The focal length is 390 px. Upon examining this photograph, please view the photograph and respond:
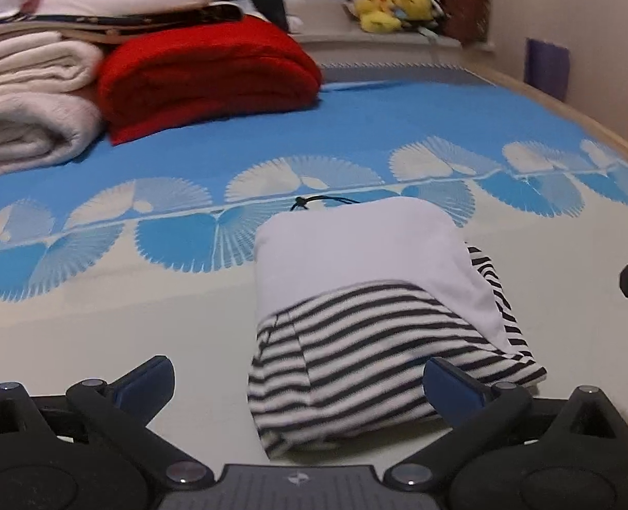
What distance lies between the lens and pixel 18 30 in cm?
64.7

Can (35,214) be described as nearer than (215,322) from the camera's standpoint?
No

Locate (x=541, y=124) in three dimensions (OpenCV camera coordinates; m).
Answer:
(0.676, -0.394, 0.956)

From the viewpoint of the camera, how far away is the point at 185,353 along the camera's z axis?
385 millimetres

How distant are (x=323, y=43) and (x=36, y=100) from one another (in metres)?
1.010

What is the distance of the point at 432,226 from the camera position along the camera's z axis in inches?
16.90

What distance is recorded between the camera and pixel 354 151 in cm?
76.6

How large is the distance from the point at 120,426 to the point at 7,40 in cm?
111.2

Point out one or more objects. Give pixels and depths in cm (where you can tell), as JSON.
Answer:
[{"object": "small garment", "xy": [379, 315], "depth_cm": 32.3}, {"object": "red blanket", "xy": [209, 72], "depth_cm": 82.0}, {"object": "thin black cord", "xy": [301, 200]}, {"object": "blue-and-cream bedspread", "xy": [54, 335], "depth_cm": 39.6}]

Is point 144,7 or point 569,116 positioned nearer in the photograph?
point 144,7

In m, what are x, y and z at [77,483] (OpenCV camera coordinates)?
(-0.040, 0.039, 0.048)

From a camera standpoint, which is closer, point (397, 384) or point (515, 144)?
point (397, 384)

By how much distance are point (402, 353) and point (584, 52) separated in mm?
1535

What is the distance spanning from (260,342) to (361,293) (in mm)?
101

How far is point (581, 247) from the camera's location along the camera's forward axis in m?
0.512

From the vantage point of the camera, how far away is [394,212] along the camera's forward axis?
1.443 feet

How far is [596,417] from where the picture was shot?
71mm

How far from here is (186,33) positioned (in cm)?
79.9
